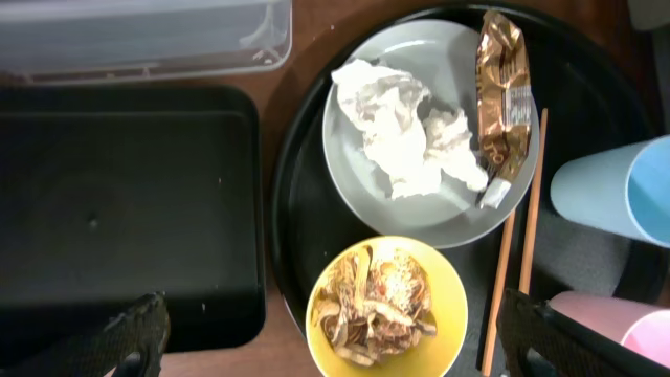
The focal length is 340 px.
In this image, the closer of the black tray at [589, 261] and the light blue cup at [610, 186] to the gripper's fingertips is the light blue cup.
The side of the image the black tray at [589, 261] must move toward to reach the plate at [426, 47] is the left.
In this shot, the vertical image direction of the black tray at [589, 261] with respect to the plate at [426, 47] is down.
